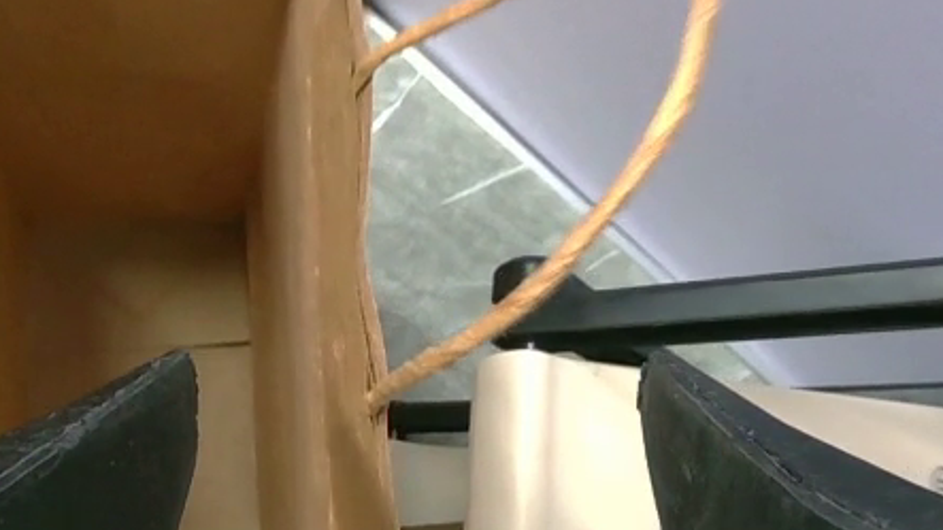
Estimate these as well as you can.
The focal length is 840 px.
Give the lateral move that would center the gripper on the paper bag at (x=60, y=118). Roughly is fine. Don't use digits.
Left sixteen centimetres.

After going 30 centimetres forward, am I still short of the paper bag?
No.

